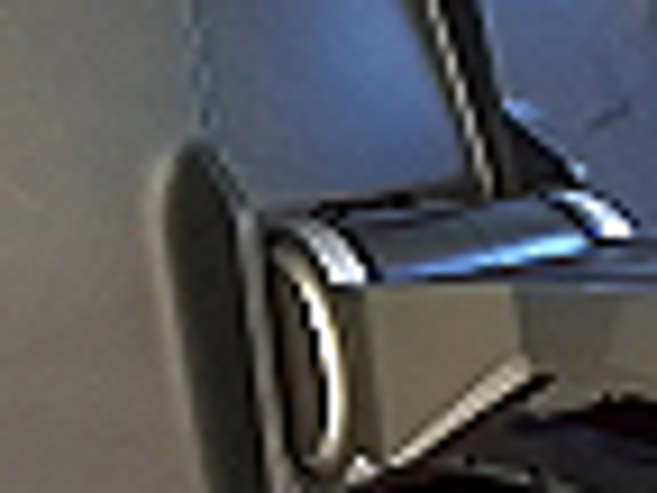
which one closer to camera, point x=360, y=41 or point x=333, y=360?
point x=333, y=360
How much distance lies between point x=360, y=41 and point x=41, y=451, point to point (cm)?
31.0
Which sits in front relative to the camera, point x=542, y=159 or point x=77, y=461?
point x=77, y=461
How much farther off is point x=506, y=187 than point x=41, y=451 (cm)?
14.7
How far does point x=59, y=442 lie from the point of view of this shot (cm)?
38.3
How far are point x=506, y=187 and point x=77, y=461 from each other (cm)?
30.3
